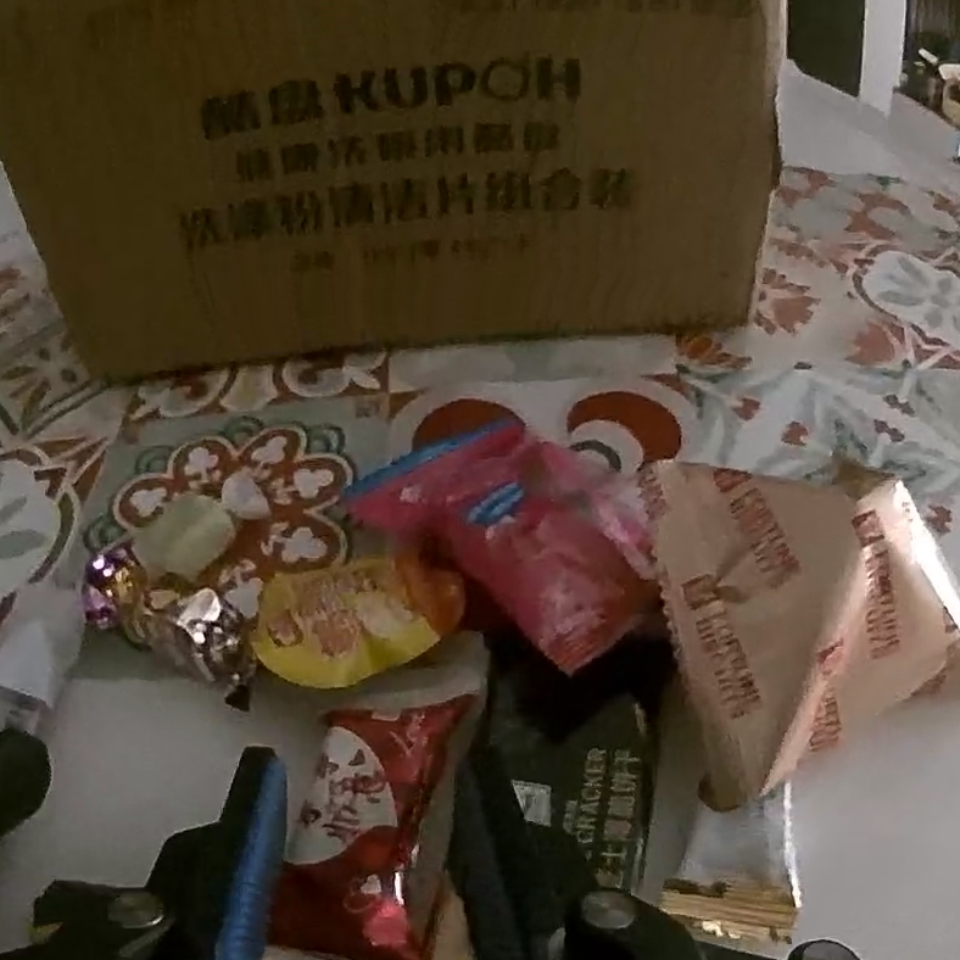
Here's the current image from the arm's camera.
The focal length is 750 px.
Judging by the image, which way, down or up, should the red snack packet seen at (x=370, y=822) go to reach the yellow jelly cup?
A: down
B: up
B
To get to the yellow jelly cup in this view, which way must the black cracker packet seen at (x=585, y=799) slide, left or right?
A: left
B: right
A
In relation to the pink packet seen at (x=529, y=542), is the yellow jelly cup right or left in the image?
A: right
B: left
B
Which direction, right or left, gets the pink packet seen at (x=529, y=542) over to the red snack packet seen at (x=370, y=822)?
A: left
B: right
A
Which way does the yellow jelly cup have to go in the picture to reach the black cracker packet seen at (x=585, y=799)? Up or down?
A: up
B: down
B
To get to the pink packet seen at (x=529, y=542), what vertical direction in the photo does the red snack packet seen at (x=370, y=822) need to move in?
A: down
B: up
B
